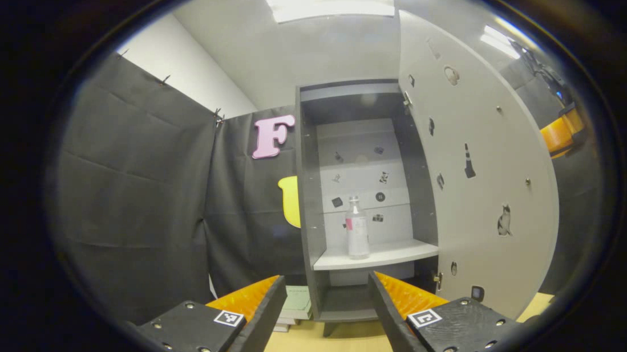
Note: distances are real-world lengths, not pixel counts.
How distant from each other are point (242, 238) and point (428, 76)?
1193 millimetres

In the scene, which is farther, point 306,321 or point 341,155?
point 341,155

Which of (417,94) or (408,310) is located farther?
(417,94)

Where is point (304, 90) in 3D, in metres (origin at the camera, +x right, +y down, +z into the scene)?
(-0.039, -0.367, 0.616)

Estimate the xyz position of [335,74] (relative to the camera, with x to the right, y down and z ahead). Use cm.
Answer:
(28.3, -164.2, 219.4)

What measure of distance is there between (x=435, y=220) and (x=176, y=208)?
121.2 centimetres

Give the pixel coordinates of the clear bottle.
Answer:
(356,229)

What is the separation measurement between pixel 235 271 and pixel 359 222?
3.024 feet

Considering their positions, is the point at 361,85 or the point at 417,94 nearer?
the point at 417,94

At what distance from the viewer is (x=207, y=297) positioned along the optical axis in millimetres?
740

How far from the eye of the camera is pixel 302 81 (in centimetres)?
236.7

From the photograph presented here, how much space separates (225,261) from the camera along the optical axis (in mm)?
937

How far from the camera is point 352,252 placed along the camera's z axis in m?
0.467

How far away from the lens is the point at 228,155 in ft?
3.928

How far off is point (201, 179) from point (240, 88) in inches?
83.26

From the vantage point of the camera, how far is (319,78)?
2.305 m

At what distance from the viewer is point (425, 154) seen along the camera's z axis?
17.43 inches

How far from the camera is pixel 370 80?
56.8cm
